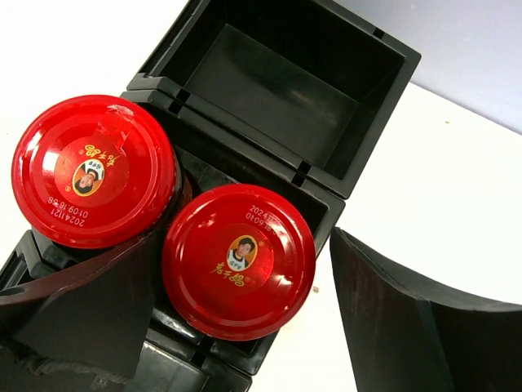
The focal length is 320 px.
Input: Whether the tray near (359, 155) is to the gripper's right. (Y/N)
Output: Y
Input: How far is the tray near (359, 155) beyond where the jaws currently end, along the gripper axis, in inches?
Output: 3.0
